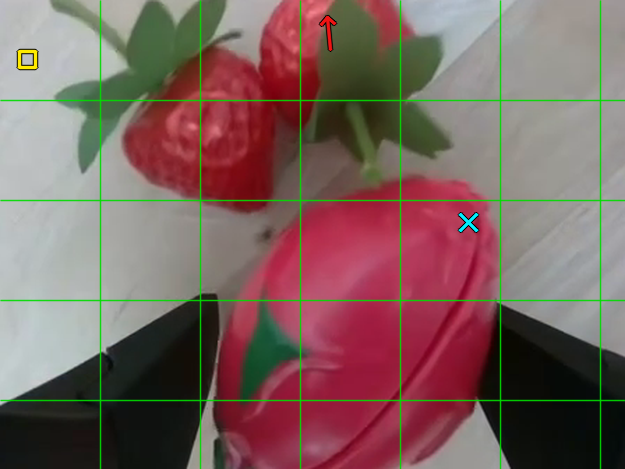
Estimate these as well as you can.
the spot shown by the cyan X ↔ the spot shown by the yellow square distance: 10.4 centimetres.
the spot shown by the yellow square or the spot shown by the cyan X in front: The spot shown by the cyan X.
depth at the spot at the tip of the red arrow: 7.2 centimetres.
